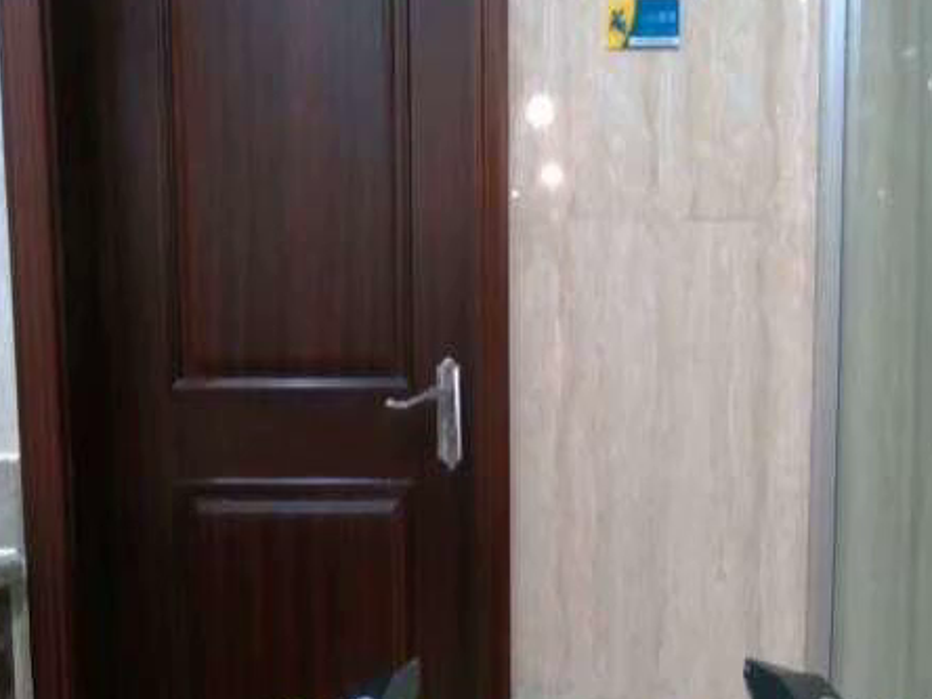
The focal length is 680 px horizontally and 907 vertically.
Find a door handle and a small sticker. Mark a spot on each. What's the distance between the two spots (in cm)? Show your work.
Door handle: at (446, 395), depth: about 121.0 cm
Small sticker: at (641, 22), depth: about 110.5 cm
Difference in the image plane: about 56.0 cm
Depth difference = 121.0 - 110.5 = 10.5 cm
Straight-line distance = sqrt(difference in the image plane^2 + depth difference^2) = sqrt(56.0^2 + 10.5^2) = 57.0 cm
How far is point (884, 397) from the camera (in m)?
0.968
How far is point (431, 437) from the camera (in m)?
1.227
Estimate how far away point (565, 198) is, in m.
1.115
